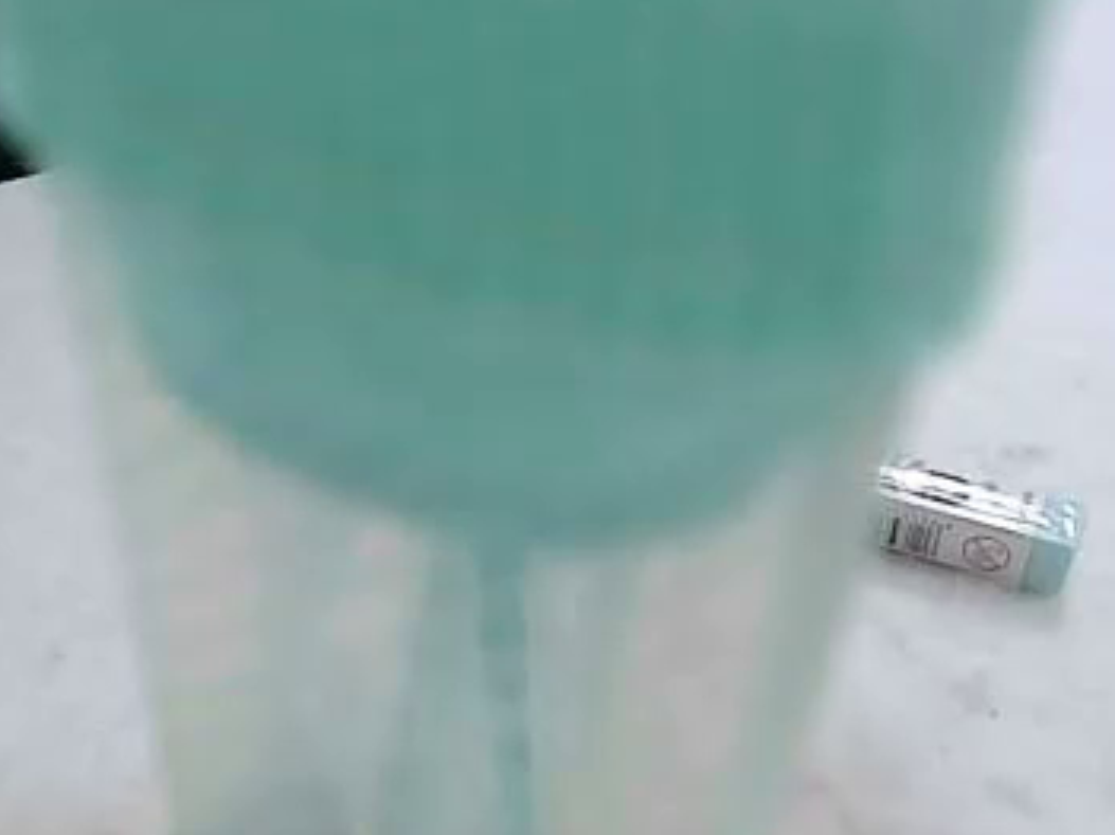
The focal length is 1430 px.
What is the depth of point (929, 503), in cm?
31.1
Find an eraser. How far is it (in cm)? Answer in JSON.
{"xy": [976, 534], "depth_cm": 30.8}
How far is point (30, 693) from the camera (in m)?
0.306
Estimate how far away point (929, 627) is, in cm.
30.2
